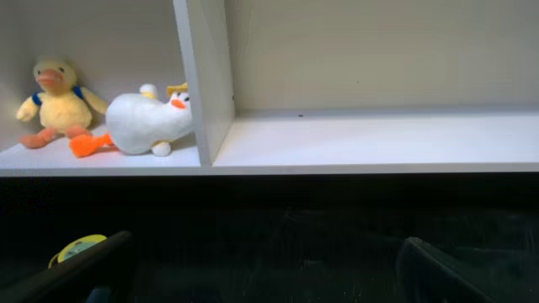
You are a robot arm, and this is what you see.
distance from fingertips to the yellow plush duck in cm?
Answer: 43.2 centimetres.
